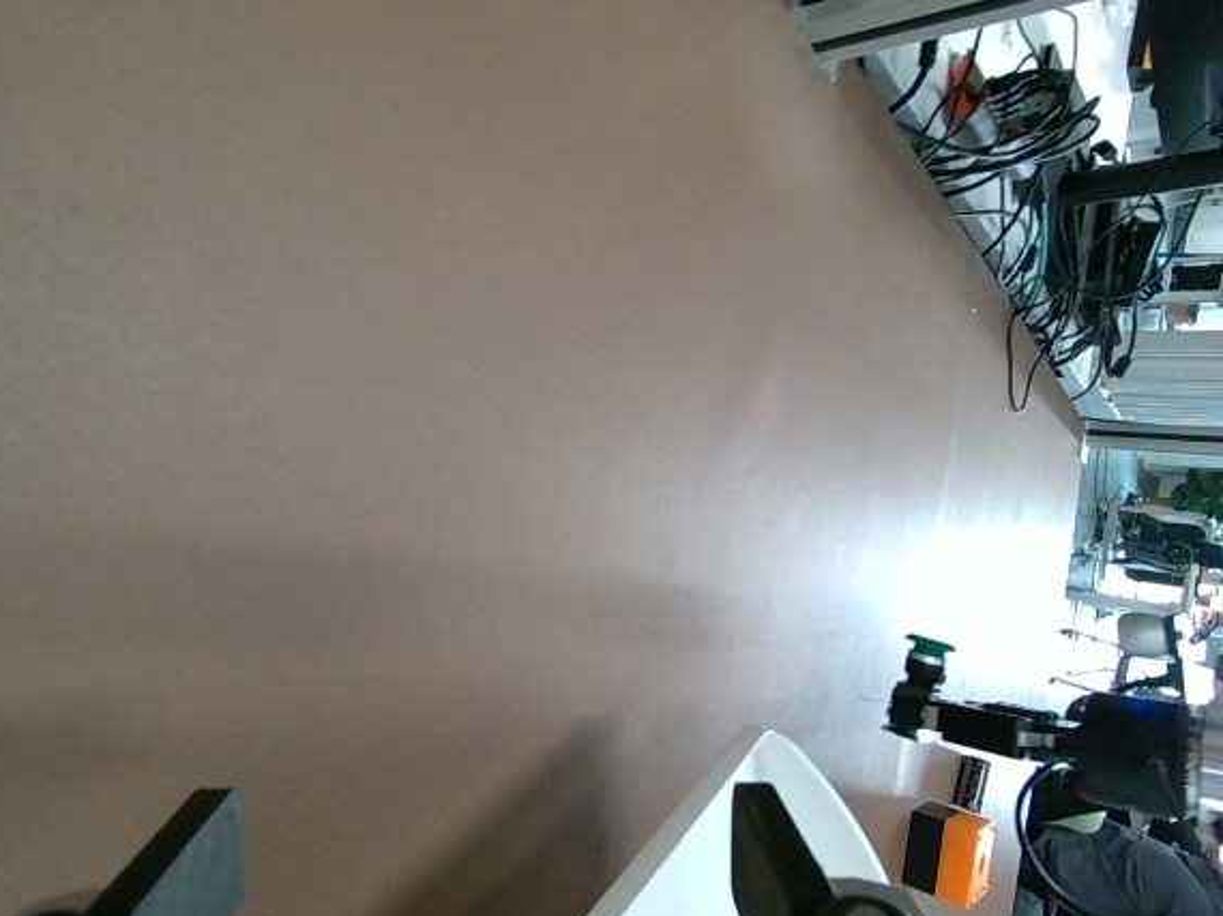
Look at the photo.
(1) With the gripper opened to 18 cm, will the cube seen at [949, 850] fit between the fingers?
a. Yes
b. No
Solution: a
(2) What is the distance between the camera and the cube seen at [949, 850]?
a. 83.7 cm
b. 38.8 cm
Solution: a
